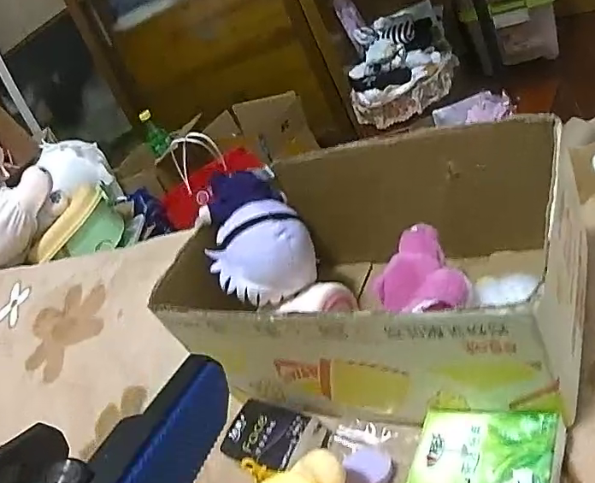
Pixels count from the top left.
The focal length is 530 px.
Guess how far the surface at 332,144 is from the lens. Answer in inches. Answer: 62.5 in.
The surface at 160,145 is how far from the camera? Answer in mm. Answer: 1384 mm.
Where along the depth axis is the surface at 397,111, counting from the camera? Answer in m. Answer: 1.286 m.
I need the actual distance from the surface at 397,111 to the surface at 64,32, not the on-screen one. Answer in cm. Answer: 121.6 cm.
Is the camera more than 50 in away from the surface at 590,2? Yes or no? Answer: Yes.
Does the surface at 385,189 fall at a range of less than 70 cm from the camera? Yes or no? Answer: Yes.
